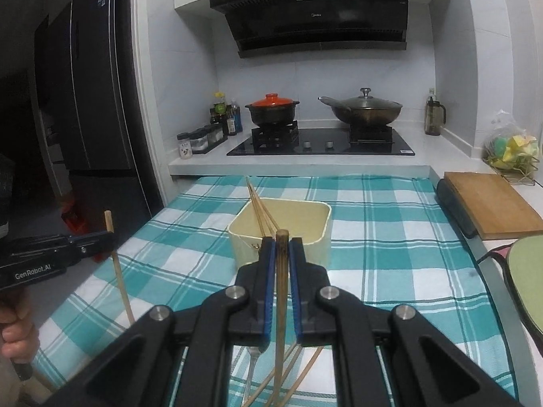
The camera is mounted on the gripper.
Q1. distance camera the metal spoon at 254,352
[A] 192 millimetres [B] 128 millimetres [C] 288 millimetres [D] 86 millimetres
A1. C

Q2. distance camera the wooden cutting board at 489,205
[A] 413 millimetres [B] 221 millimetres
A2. A

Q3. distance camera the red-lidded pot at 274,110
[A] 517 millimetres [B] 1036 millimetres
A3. B

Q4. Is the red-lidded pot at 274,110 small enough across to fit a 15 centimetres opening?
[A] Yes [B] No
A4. B

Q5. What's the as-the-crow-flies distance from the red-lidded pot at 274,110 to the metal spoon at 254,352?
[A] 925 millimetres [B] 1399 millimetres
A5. A

